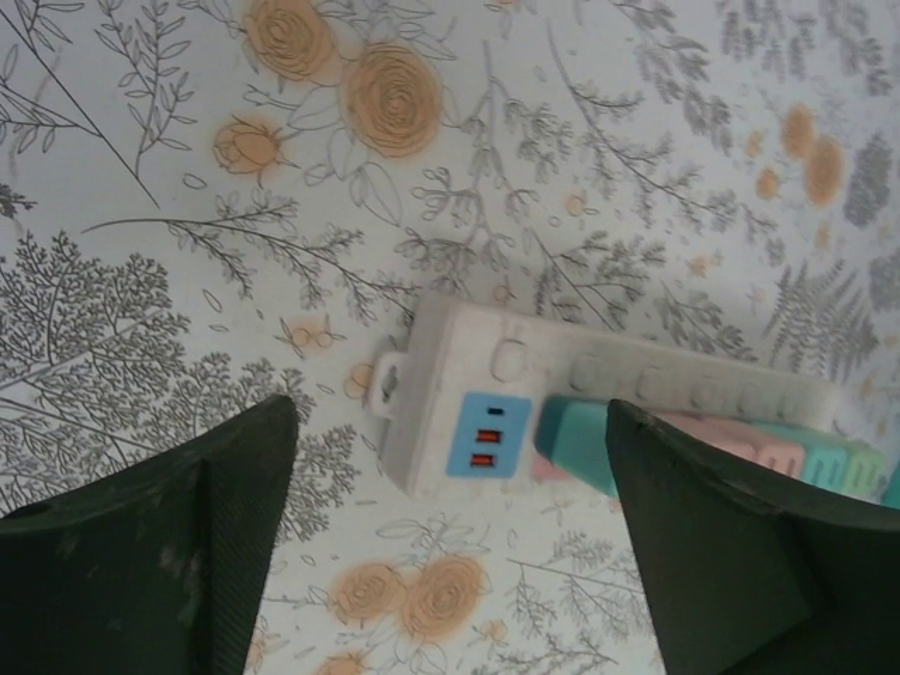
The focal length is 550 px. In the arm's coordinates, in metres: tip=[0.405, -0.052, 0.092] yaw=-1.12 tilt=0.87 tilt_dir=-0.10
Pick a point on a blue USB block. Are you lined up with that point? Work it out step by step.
Blue USB block: pixel (492, 425)
Going straight down, the gripper lands at: (347, 359)
Offset right in the picture ≈ 0.048 m
Offset up in the picture ≈ -0.027 m
Picture right, in the arm's axes = (cos(yaw), sin(yaw)) = (cos(-1.12), sin(-1.12)) = (0.436, -0.900)
Picture up, in the arm's axes = (-sin(yaw), cos(yaw)) = (0.900, 0.436)
Move = offset right × picture right + offset up × picture up = 0.048 × (0.436, -0.900) + (-0.027) × (0.900, 0.436) = (-0.003, -0.055) m
New position = tip + move = (0.405, -0.052) + (-0.003, -0.055) = (0.402, -0.107) m
Distance to move = √((-0.003)² + (-0.055)²) = 0.055 m
Lined up (within 0.02 m)? 0.055 ≥ 0.02, so no
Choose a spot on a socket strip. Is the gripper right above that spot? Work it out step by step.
Socket strip: pixel (467, 348)
Going straight down, the gripper lands at: (347, 359)
Offset right in the picture ≈ 0.035 m
Offset up in the picture ≈ 0.006 m
Picture right, in the arm's axes = (cos(yaw), sin(yaw)) = (cos(-1.12), sin(-1.12)) = (0.436, -0.900)
Picture up, in the arm's axes = (-sin(yaw), cos(yaw)) = (0.900, 0.436)
Move = offset right × picture right + offset up × picture up = 0.035 × (0.436, -0.900) + 0.006 × (0.900, 0.436) = (0.021, -0.029) m
New position = tip + move = (0.405, -0.052) + (0.021, -0.029) = (0.426, -0.081) m
Distance to move = √(0.021² + (-0.029)²) = 0.036 m
Lined up (within 0.02 m)? 0.036 ≥ 0.02, so no
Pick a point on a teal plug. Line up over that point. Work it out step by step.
Teal plug: pixel (570, 436)
Going straight down, the gripper lands at: (347, 359)
Offset right in the picture ≈ 0.073 m
Offset up in the picture ≈ -0.030 m
Picture right, in the arm's axes = (cos(yaw), sin(yaw)) = (cos(-1.12), sin(-1.12)) = (0.436, -0.900)
Picture up, in the arm's axes = (-sin(yaw), cos(yaw)) = (0.900, 0.436)
Move = offset right × picture right + offset up × picture up = 0.073 × (0.436, -0.900) + (-0.030) × (0.900, 0.436) = (0.005, -0.079) m
New position = tip + move = (0.405, -0.052) + (0.005, -0.079) = (0.410, -0.131) m
Distance to move = √(0.005² + (-0.079)²) = 0.079 m
Already lined up (within 0.02 m)? 0.079 ≥ 0.02, so no
